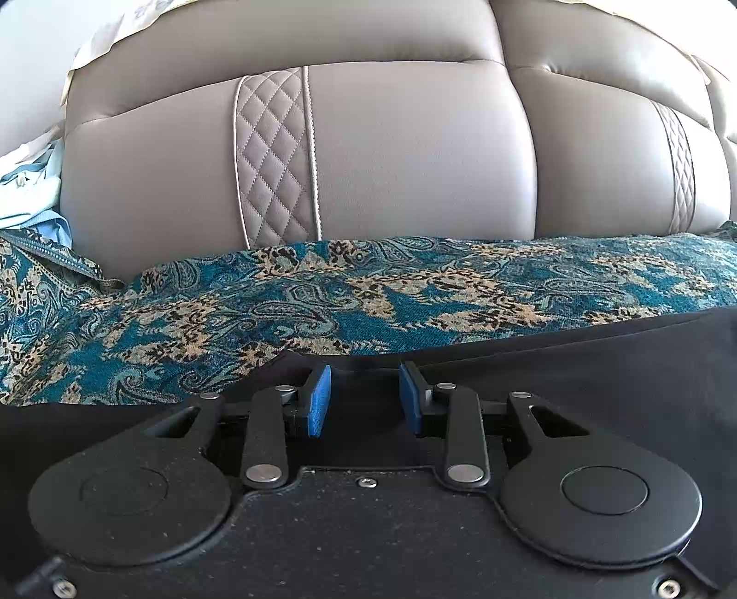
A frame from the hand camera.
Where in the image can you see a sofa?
column 415, row 161
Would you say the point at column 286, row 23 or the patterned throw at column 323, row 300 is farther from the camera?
the point at column 286, row 23
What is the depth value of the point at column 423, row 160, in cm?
37.0 centimetres
